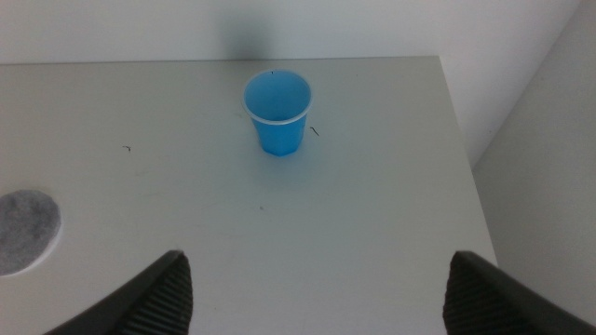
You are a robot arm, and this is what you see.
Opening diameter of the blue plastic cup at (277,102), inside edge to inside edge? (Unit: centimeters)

6.5 centimetres

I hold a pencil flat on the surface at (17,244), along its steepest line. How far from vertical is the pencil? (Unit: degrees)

89 deg

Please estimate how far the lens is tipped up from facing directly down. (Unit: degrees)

32 deg

